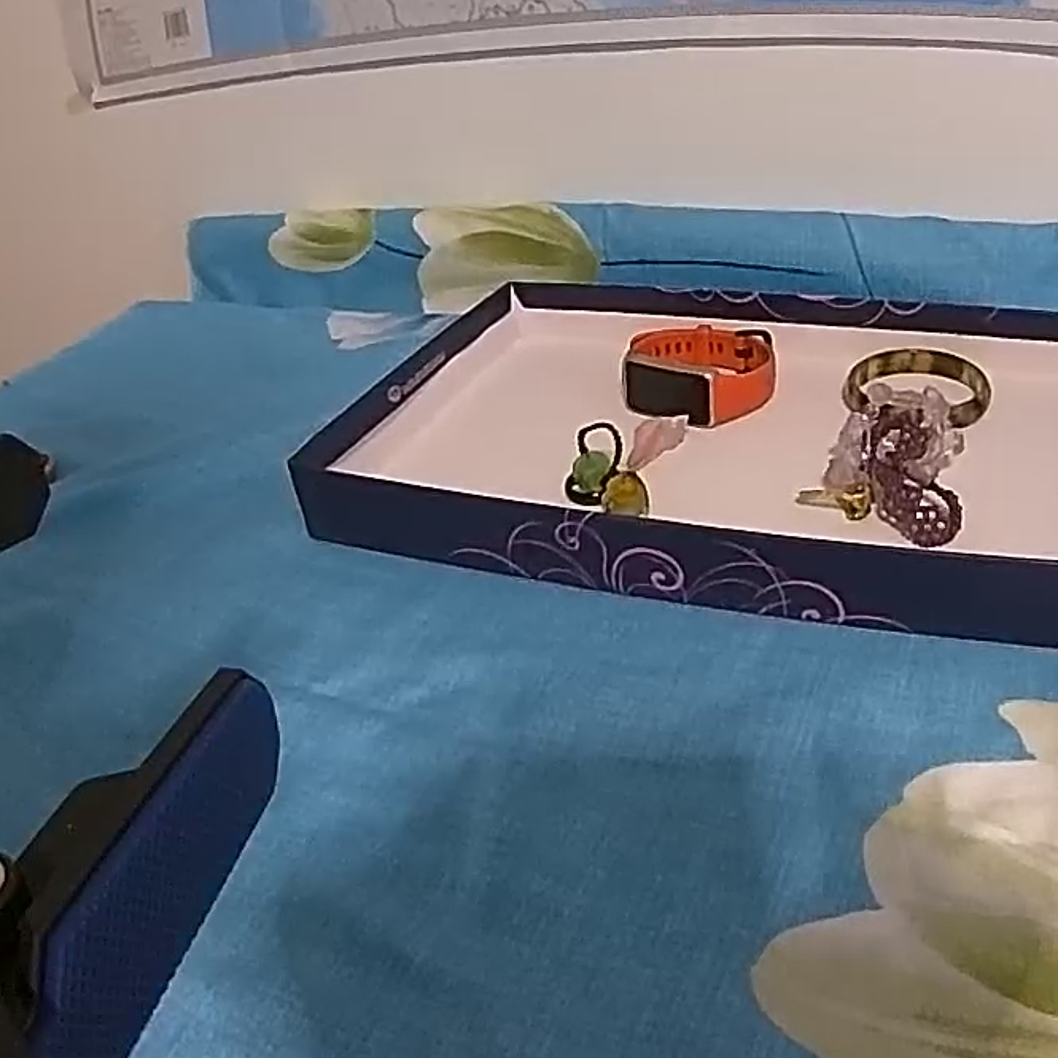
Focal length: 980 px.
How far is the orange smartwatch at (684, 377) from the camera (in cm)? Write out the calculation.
True span: about 6.4 cm
Endpoints: (622, 377), (777, 377)
Span in the image = 777 - 622 = 155 px
Depth = focal length * true span / span in the image = 980 * 6.4 / 155 = 40.5 cm
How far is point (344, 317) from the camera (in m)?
0.551
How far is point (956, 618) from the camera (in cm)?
27.2
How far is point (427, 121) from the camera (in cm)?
57.5
